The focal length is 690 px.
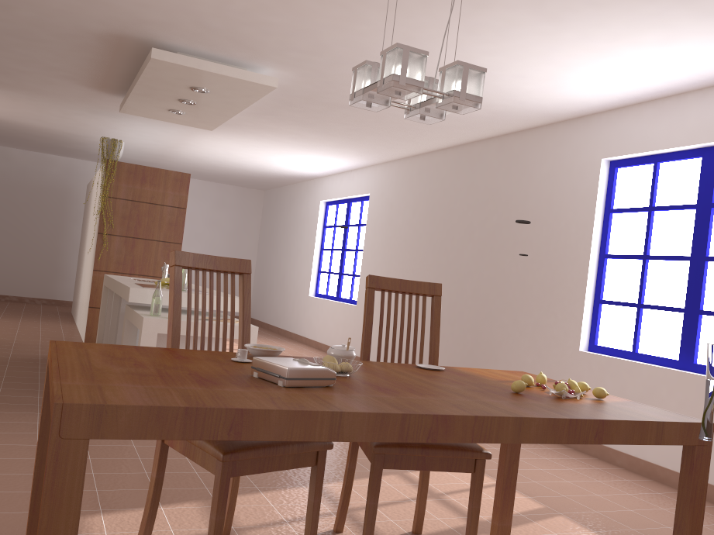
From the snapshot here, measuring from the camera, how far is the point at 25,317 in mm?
9249

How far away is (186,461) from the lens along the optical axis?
3528 millimetres

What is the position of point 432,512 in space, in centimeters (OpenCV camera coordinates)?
(35, 114, 318)

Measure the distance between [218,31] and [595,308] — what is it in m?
3.28

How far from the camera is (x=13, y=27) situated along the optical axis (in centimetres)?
483

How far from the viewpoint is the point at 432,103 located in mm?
2111

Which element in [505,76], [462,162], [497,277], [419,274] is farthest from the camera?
[419,274]

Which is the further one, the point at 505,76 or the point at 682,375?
the point at 505,76

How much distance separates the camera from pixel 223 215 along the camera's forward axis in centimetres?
1271

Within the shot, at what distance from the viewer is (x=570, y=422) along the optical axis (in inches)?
70.7

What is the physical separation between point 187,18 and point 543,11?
213 centimetres

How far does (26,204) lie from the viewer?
11348 millimetres

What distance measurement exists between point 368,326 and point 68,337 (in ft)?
19.5

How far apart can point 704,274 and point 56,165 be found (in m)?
10.3

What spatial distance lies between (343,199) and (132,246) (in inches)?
127

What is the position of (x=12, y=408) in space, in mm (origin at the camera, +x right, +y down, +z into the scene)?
(-2112, 862, 4211)

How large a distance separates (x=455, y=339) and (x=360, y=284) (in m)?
2.30

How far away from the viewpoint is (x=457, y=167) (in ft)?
22.6

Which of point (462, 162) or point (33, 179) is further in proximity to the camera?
point (33, 179)

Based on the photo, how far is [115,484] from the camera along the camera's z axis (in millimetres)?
3058

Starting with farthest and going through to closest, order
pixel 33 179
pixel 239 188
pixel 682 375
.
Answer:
1. pixel 239 188
2. pixel 33 179
3. pixel 682 375

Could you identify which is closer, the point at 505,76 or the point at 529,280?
the point at 505,76

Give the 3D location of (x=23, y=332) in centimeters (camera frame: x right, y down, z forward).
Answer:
(-376, 73, 776)
